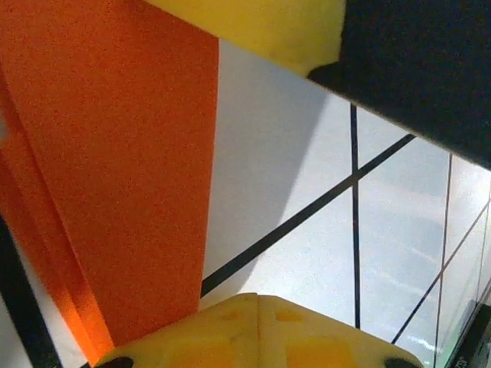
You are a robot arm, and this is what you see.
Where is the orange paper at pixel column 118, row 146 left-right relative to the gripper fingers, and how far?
23 mm to the left
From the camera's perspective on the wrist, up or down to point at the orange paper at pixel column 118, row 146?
up
